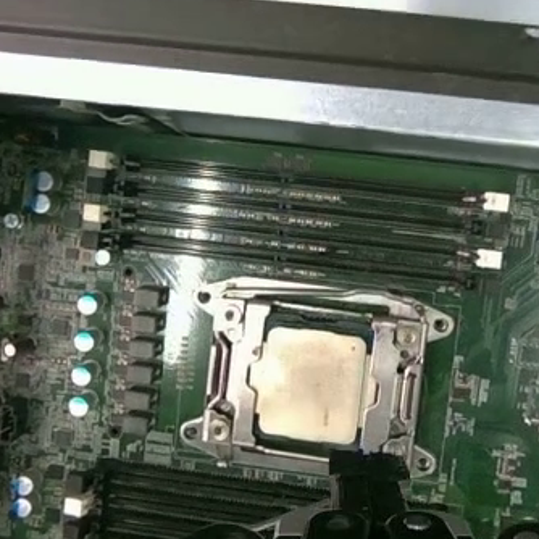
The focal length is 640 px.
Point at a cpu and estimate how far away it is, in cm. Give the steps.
Location: (310, 381)
Opposite edges: (251, 376), (360, 391)
Size in the image = √((360 − 251)² + (391 − 376)²) = 110 px
Real size ≈ 4.3 cm
Distance = focal length × real size / size in the image = 640 × 4.3 / 110 = 25.0 cm
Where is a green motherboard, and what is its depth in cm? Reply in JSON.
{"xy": [538, 375], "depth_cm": 25.1}
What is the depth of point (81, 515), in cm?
24.8
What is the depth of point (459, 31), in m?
0.100
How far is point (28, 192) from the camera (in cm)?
26.2
